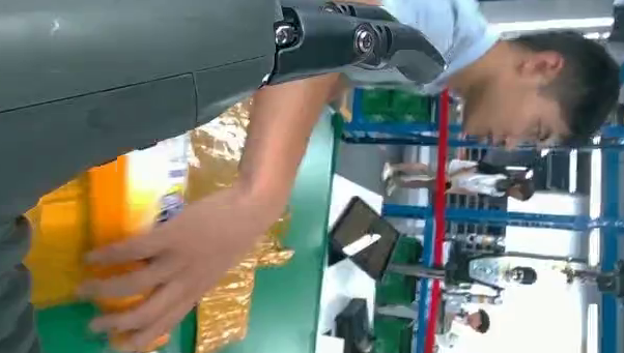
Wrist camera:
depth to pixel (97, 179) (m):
0.37
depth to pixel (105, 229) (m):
0.38
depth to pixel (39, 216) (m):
0.33
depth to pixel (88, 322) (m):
0.39
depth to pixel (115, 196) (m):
0.38
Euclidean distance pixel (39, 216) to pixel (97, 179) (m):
0.05
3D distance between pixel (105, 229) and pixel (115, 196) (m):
0.03
